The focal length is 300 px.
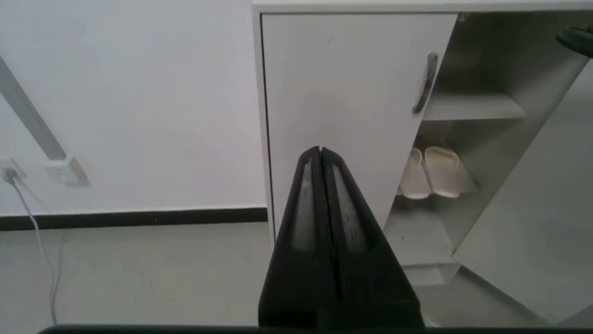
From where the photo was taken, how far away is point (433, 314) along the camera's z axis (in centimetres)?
83.6

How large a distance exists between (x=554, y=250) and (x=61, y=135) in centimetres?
113.7

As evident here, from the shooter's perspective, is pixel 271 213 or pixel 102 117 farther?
pixel 102 117

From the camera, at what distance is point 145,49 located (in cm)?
62.7

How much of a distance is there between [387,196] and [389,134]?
0.151 metres

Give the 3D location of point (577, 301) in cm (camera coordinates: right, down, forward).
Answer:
(57.1, 26.1, 61.1)

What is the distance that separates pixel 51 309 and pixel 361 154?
936 mm

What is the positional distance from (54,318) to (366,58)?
993 millimetres

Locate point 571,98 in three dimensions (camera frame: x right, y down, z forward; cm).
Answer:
(42.3, -11.1, 46.1)

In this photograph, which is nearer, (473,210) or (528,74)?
(528,74)

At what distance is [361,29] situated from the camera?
0.362 m

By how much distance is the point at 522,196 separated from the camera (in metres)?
0.586

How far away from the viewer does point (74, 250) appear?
3.084 ft

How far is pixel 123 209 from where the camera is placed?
95.0cm

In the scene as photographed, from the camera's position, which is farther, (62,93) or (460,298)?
(460,298)

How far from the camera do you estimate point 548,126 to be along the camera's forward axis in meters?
0.499

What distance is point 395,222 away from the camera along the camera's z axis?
2.845 feet

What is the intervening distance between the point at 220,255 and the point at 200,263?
6.0 cm

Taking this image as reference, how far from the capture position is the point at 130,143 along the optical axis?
0.783 metres

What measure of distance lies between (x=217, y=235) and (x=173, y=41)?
594mm

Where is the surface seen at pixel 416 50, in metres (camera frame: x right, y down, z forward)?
(0.155, -0.154, 0.386)
